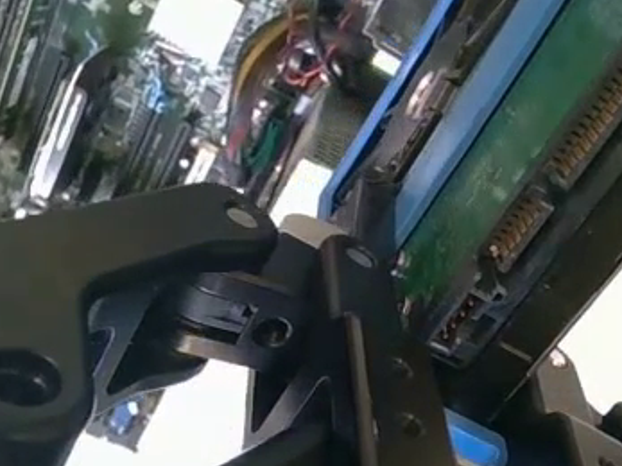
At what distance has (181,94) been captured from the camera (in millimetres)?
481

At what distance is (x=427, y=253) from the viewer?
0.421 ft

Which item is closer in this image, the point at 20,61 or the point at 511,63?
the point at 511,63

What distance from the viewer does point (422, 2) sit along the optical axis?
32.5 centimetres

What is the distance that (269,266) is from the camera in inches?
4.43

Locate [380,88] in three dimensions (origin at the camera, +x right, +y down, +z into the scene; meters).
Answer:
(0.041, -0.082, 0.408)

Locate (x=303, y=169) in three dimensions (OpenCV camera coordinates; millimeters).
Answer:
(-2, -29, 334)

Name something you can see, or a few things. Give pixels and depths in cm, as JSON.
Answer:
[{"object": "green circuit board", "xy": [545, 147], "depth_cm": 10.6}]

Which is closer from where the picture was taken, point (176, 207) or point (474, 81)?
point (176, 207)

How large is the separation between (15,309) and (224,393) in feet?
1.084

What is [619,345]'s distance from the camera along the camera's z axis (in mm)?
571

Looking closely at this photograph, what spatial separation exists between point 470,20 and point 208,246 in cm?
10.5

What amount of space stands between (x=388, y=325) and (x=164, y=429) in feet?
1.120

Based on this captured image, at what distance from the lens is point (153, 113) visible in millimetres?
488

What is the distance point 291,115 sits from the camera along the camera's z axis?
46.3 cm

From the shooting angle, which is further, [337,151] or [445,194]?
[337,151]

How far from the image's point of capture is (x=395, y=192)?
0.506ft
